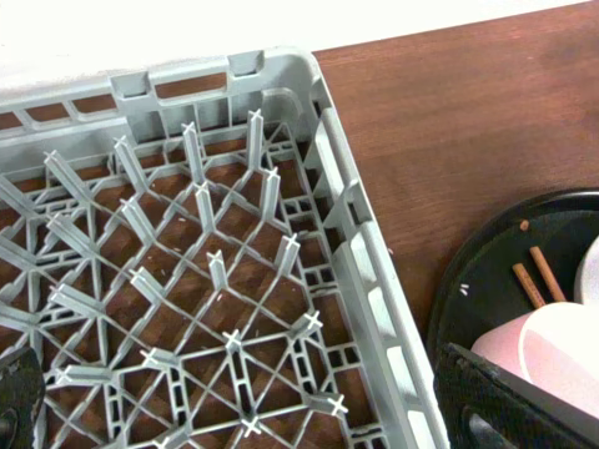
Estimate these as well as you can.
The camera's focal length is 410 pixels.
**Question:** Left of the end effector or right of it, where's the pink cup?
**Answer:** right

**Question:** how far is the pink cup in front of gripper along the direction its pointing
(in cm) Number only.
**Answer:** 13.0

